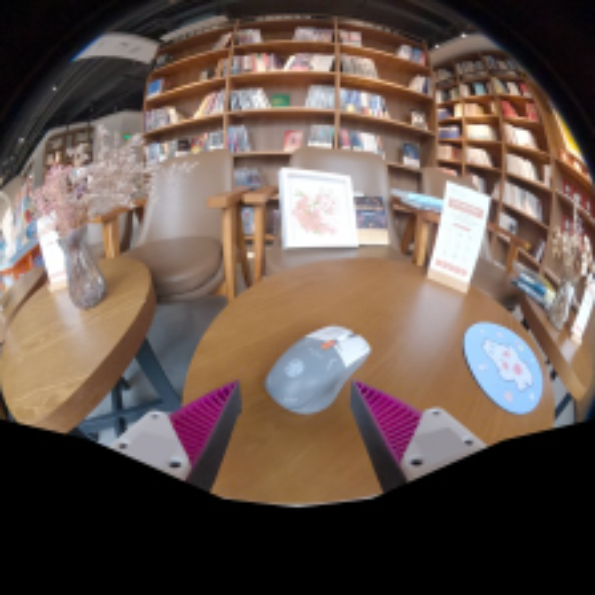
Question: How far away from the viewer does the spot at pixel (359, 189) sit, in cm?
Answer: ~90.1 centimetres

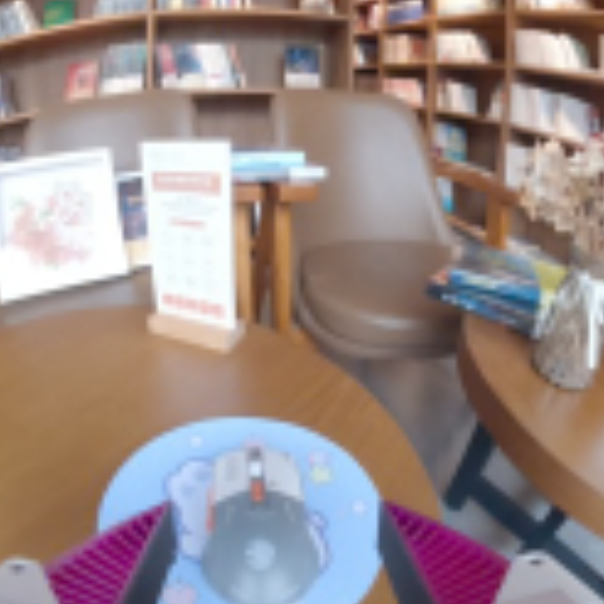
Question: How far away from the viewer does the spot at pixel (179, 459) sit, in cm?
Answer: ~30.7 centimetres

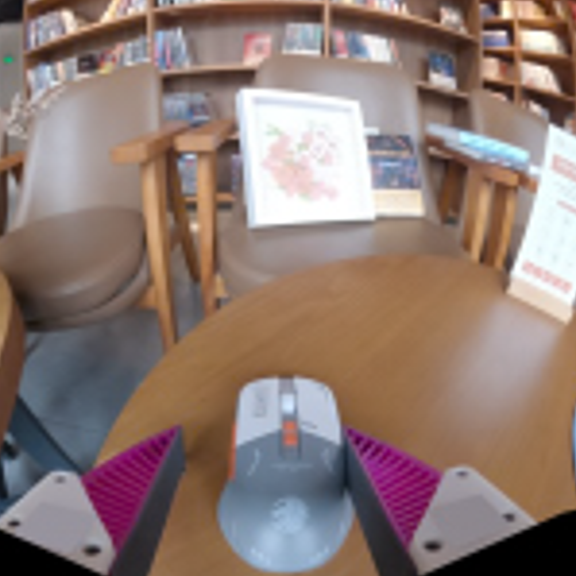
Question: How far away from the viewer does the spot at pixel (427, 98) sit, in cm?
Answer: ~168.8 centimetres

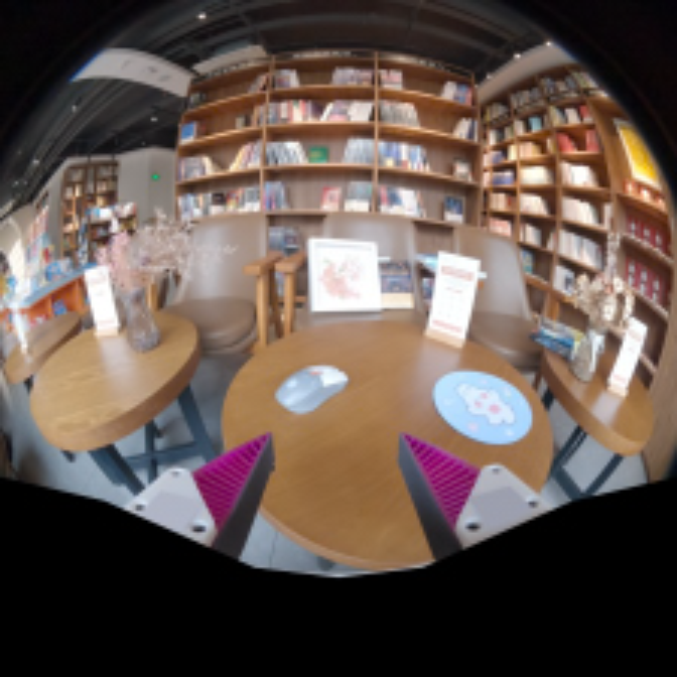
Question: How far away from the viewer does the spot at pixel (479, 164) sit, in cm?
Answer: ~156.2 centimetres

